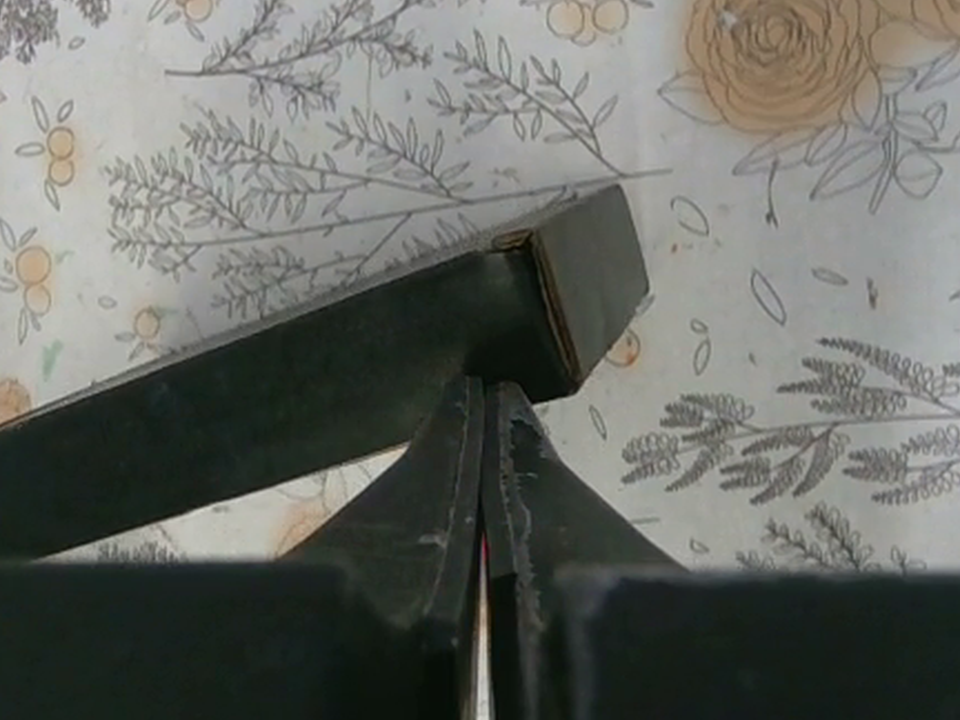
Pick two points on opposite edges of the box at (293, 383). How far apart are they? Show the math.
Real size: about 2.6 cm
Edges: (268, 319), (327, 468)
Size in pixels = sqrt((327 - 268)^2 + (468 - 319)^2) = 160 px
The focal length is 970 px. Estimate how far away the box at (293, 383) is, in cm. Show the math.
Depth = focal length * real size / size in pixels = 970 * 2.6 / 160 = 15.8 cm
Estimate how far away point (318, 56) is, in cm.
24.4
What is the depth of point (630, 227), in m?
0.21
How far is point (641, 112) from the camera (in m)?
0.22
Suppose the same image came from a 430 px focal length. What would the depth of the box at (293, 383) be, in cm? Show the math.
Depth = focal length * real size / size in pixels = 430 * 2.6 / 160 = 7.0 cm
